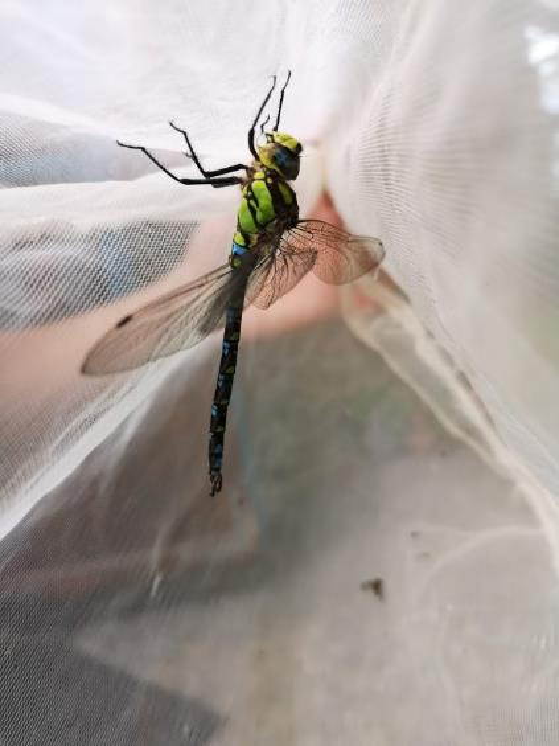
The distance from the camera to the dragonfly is 214 mm.
